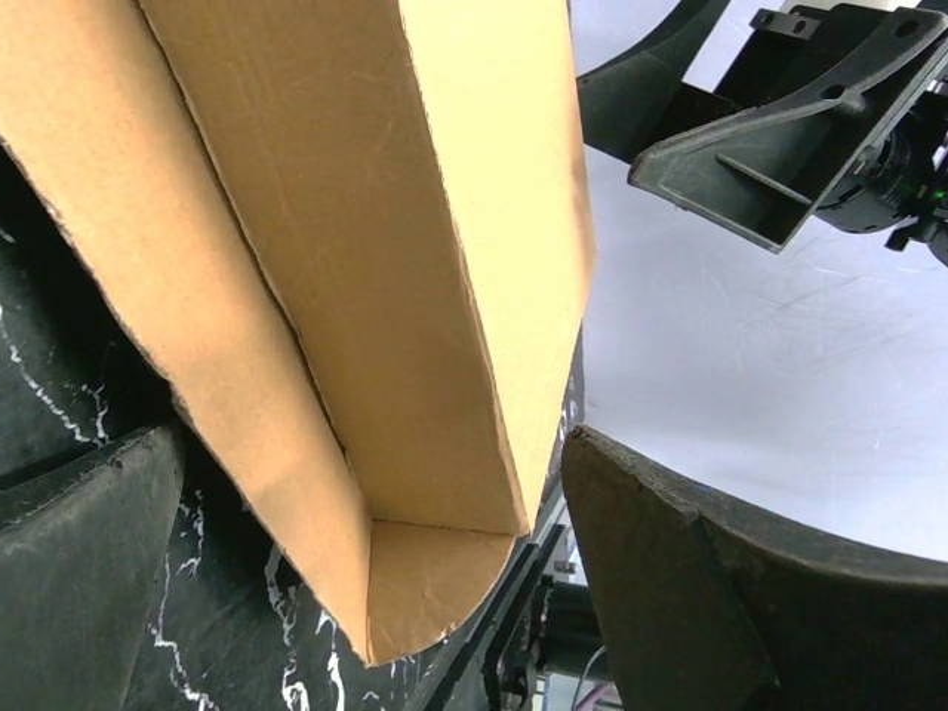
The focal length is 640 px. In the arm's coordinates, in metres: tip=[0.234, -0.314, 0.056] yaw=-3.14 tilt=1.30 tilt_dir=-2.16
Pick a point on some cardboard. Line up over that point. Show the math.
Cardboard: pixel (345, 288)
Where the gripper would land: (277, 434)
Offset right in the picture: about 0.002 m
Offset up in the picture: about 0.036 m
Picture right, in the arm's axes = (cos(yaw), sin(yaw)) = (cos(-3.14), sin(-3.14)) = (-1.000, -0.002)
Picture up, in the arm's axes = (-sin(yaw), cos(yaw)) = (0.002, -1.000)
Move = offset right * picture right + offset up * picture up = 0.002 * (-1.000, -0.002) + 0.036 * (0.002, -1.000) = (-0.002, -0.036) m
Target = tip + move = (0.234, -0.314) + (-0.002, -0.036) = (0.232, -0.350) m
Length of the move = sqrt((-0.002)^2 + (-0.036)^2) = 0.036 m
Already lined up (within 0.02 m)? 0.036 >= 0.02, so no
